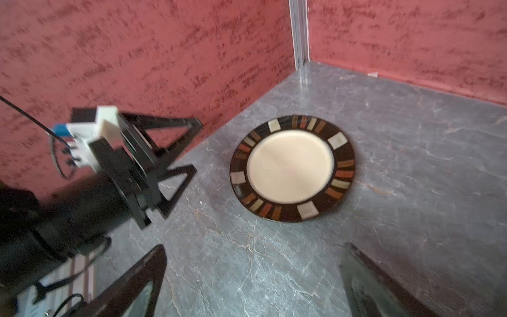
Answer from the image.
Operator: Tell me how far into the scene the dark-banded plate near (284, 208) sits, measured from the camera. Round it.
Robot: The distance between the lens and the dark-banded plate near (284, 208) is 28 centimetres.
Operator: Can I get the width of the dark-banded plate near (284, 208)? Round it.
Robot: The dark-banded plate near (284, 208) measures 22 centimetres across.
